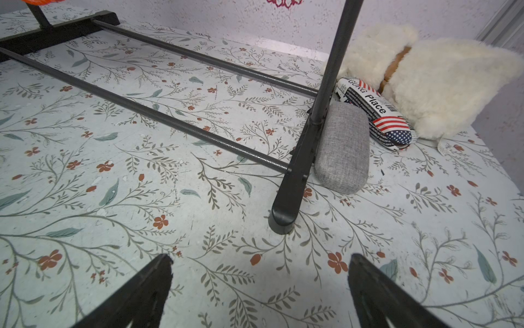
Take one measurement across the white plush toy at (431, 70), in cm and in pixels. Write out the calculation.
Real size: about 14.3 cm
Edge pixels: (414, 128), (441, 38)
Apparent size = sqrt((441 - 414)^2 + (128 - 38)^2) = 94 px
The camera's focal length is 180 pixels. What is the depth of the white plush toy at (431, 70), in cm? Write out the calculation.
Depth = focal length * real size / apparent size = 180 * 14.3 / 94 = 27.4 cm
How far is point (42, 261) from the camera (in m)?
0.158
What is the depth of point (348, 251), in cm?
18.8
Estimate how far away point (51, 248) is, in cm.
16.4
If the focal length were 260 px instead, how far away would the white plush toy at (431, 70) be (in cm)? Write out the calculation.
Depth = focal length * real size / apparent size = 260 * 14.3 / 94 = 39.6 cm
